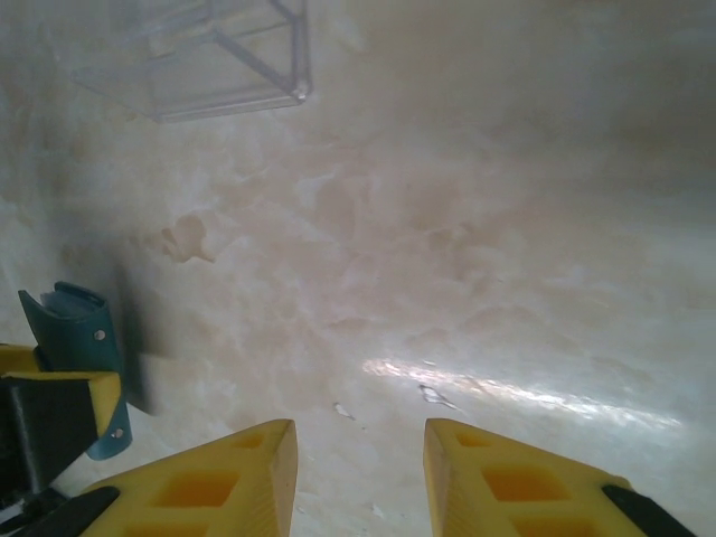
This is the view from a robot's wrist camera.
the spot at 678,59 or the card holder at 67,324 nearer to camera the spot at 678,59
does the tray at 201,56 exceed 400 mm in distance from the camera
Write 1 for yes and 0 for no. 0
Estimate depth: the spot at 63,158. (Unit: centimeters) 30.0 cm
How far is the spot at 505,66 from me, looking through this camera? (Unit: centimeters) 14.1 cm
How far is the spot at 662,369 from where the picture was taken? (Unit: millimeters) 137 mm
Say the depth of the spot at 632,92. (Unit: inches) 4.9 in
